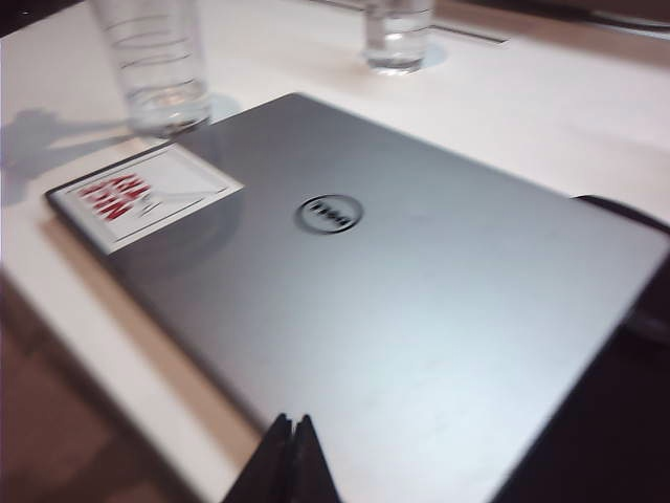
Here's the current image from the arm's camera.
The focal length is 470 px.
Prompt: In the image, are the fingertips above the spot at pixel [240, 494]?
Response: yes

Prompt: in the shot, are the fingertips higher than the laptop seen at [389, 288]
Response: no

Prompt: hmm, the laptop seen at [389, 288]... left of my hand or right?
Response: right

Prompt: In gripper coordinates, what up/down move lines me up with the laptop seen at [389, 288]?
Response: 6.1 centimetres down

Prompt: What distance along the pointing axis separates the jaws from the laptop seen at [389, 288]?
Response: 13.4 centimetres

